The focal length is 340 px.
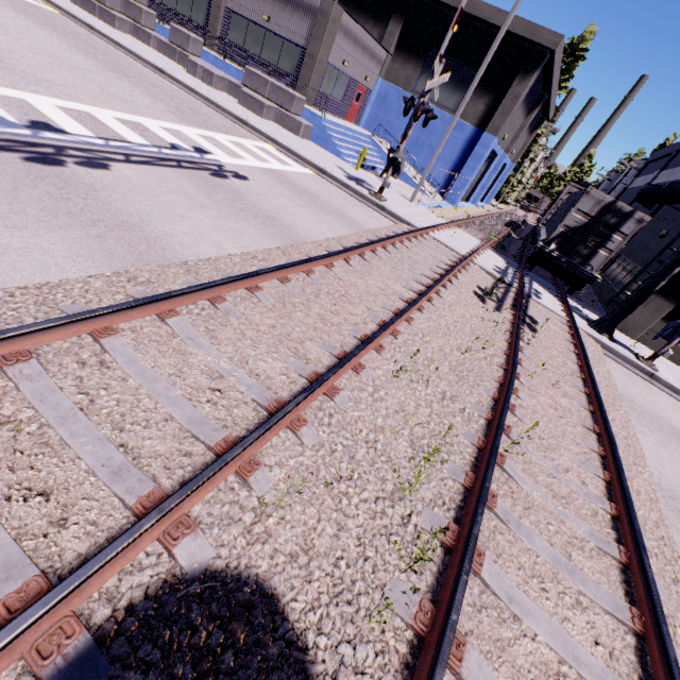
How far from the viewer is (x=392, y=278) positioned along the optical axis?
856 centimetres

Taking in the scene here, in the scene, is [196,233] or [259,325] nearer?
[259,325]

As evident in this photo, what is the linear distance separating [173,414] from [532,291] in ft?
47.6

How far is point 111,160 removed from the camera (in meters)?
7.36

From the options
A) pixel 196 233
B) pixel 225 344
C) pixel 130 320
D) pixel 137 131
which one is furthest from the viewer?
pixel 137 131

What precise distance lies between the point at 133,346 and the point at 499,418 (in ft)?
17.1

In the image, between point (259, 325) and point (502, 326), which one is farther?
point (502, 326)

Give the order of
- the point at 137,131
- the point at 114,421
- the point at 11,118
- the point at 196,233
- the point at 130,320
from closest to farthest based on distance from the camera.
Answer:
the point at 114,421 < the point at 130,320 < the point at 196,233 < the point at 11,118 < the point at 137,131

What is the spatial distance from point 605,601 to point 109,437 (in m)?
5.27

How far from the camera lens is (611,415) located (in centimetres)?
781

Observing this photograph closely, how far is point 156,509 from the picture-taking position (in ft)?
7.72

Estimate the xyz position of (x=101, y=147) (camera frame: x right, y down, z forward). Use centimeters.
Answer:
(-541, -437, 771)

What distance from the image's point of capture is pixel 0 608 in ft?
5.96

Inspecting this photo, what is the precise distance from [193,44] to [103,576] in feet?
92.9

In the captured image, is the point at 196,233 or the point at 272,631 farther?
the point at 196,233

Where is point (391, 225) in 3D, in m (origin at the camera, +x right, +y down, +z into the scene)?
(2.00, -4.44, 13.22)

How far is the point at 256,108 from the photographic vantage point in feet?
62.3

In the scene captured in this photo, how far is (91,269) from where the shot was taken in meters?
4.56

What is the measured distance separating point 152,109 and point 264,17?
47.7ft

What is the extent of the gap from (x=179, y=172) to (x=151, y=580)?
8.93 m

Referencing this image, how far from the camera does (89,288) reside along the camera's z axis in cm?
412

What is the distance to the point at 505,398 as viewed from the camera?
231 inches

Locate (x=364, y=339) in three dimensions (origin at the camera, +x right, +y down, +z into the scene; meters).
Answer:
(0.41, -0.01, 5.62)
